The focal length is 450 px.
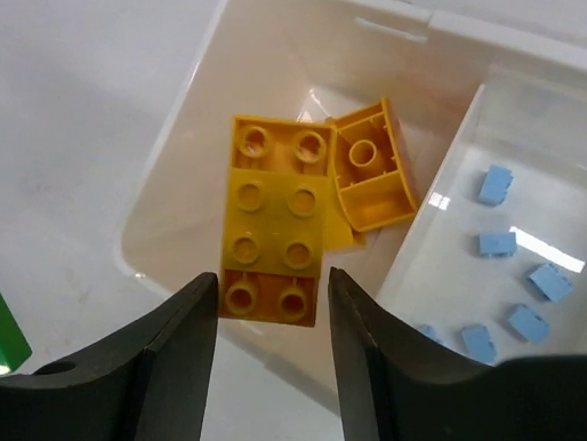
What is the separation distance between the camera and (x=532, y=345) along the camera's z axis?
0.214 meters

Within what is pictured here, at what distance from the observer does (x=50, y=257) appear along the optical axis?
331 mm

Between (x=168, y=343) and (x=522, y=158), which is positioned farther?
(x=522, y=158)

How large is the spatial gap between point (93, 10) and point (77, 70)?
0.155ft

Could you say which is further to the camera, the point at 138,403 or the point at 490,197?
the point at 490,197

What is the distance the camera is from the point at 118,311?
305 mm

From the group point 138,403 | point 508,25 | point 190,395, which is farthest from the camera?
point 508,25

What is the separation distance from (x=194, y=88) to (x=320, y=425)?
0.189 metres

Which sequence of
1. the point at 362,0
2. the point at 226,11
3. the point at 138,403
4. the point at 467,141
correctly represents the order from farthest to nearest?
the point at 467,141 → the point at 226,11 → the point at 362,0 → the point at 138,403

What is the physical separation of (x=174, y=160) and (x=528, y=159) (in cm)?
17.1

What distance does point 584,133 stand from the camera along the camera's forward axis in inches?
6.96

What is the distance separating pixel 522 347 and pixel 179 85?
25.8cm

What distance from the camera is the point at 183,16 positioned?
0.311m

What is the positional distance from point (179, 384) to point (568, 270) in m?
0.192

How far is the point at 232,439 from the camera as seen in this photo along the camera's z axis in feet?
0.877

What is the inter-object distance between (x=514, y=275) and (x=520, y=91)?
9.3 centimetres

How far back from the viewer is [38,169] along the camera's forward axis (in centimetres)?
34.4

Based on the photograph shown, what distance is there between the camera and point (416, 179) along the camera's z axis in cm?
24.0

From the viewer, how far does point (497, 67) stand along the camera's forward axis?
164 millimetres

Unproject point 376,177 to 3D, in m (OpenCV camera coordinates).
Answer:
(0.037, -0.019, 0.205)

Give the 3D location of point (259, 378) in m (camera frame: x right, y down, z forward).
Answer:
(-0.020, 0.094, 0.266)

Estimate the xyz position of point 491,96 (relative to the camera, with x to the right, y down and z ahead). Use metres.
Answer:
(0.082, -0.051, 0.186)

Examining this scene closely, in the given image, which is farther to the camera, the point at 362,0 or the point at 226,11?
the point at 226,11
